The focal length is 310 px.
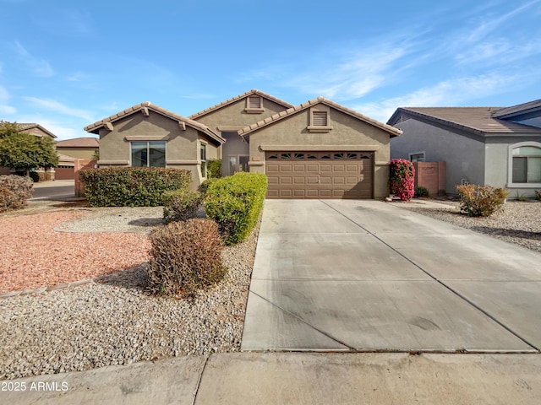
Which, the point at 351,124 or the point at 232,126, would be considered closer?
the point at 351,124

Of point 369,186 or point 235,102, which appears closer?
point 369,186

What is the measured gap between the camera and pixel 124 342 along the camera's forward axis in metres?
3.17

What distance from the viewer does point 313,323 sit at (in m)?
3.56

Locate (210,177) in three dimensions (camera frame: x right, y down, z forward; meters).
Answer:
(-3.66, -1.51, 18.81)

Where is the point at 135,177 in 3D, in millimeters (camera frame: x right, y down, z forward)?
(-5661, -1047, 13055)

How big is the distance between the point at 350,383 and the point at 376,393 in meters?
0.21

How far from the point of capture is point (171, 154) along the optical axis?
15.7 meters

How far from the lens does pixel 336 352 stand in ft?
9.93

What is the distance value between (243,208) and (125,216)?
19.9 feet

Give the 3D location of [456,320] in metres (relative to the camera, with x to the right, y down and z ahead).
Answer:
(2.17, 1.37, 3.62)

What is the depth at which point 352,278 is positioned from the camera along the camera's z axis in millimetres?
4965

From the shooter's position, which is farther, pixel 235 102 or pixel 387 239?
pixel 235 102

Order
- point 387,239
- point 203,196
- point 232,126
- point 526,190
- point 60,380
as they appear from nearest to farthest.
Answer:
point 60,380 < point 387,239 < point 203,196 < point 526,190 < point 232,126

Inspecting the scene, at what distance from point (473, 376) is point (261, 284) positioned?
278cm

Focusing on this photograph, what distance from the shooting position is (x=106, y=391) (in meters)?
2.51

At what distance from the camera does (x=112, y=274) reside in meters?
5.15

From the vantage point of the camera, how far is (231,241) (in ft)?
22.6

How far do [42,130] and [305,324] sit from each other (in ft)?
165

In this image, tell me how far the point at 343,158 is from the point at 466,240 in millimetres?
9517

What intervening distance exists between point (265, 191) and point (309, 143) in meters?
4.71

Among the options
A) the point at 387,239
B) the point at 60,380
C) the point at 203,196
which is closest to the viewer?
the point at 60,380

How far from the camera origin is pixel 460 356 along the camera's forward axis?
2967 millimetres
